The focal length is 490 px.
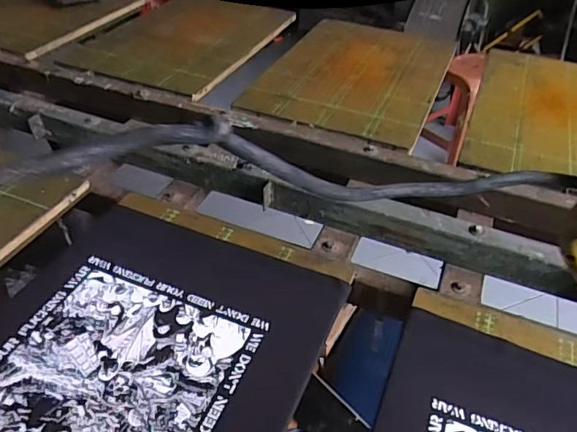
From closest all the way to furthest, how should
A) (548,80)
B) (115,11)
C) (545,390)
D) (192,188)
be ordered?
1. (545,390)
2. (192,188)
3. (548,80)
4. (115,11)

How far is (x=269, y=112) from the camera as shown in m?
1.036

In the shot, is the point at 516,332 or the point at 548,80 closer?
the point at 516,332

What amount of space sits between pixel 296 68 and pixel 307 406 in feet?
2.563

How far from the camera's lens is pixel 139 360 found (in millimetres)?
577

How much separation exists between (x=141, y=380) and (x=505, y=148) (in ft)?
2.580

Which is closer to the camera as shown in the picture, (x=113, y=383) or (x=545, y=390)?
(x=113, y=383)

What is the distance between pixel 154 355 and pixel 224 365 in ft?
0.281

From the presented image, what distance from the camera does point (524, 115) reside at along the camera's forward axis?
1063mm

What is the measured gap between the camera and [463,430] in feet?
1.714

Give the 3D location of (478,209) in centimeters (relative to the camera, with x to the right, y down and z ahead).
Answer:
(32.0, -1.0, 81.8)

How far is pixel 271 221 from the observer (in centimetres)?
105.6

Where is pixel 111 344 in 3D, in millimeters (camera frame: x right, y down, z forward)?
(-215, 156, 592)

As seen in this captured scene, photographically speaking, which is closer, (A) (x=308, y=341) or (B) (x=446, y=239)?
(A) (x=308, y=341)

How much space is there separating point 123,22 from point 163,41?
6.93 inches

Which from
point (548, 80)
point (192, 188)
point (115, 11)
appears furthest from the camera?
point (115, 11)

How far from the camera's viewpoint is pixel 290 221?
1.013 m

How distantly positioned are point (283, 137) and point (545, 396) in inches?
22.30

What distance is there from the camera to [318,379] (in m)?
1.075

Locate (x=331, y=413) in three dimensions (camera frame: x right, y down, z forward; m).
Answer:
(0.092, 0.426, 1.051)

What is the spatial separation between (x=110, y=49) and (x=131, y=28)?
128 mm

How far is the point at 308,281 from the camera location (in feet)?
2.190

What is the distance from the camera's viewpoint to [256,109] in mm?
1039
